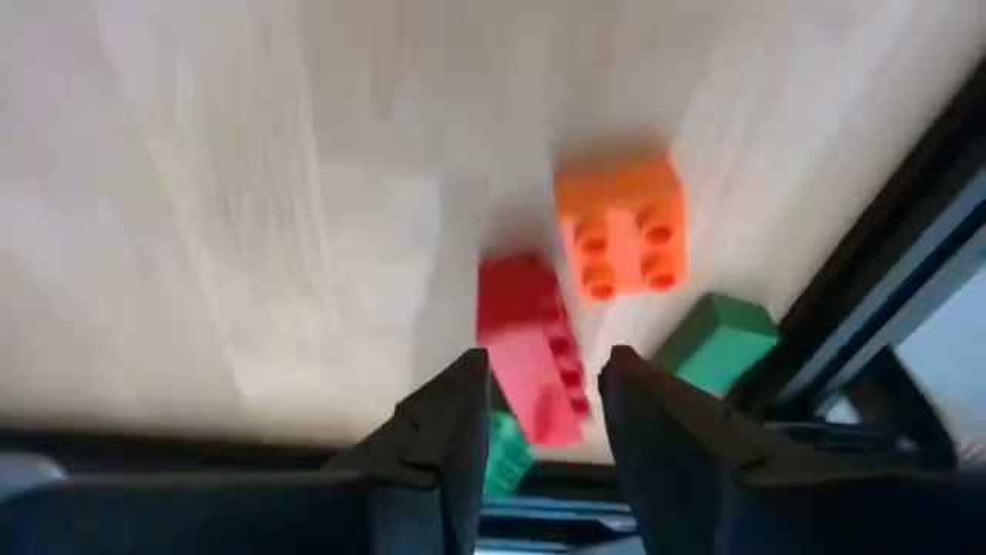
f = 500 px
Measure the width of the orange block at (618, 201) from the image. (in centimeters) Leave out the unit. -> 3.1
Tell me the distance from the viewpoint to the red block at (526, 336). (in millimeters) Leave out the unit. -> 143
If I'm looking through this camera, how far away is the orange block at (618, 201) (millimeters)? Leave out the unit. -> 126
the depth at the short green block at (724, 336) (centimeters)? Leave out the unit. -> 16.3
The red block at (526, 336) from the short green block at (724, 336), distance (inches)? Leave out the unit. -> 2.8
